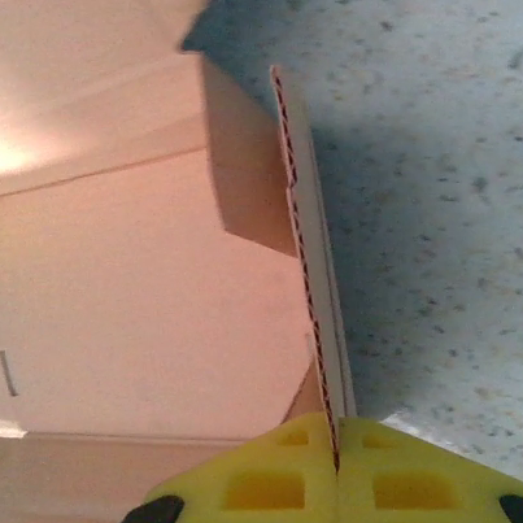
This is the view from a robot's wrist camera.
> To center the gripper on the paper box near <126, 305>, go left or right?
left
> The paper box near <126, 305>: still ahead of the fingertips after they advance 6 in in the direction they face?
no
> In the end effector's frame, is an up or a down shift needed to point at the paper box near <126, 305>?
down
